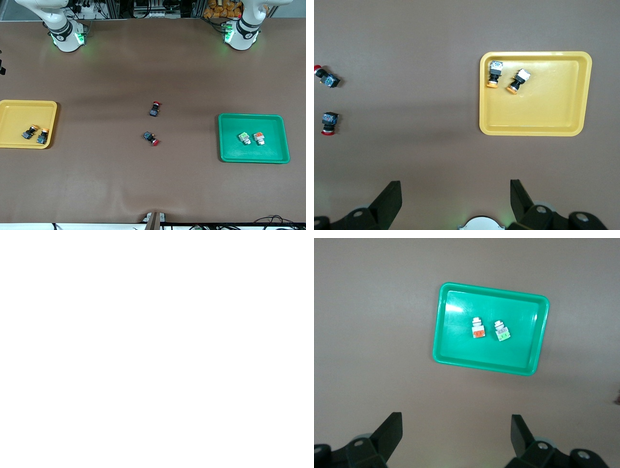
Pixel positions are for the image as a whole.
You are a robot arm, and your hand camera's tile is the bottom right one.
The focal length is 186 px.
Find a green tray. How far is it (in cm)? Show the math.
Location: (457, 347)
Edge pixels: (436, 321), (543, 337)
Apparent size = √((543 - 436)² + (337 - 321)²) = 108 px
Physical size ≈ 33.6 cm
Depth = focal length × physical size / apparent size = 186 × 33.6 / 108 = 57.9 cm
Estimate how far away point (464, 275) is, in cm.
57.5
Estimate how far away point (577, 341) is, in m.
0.600
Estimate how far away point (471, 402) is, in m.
0.645
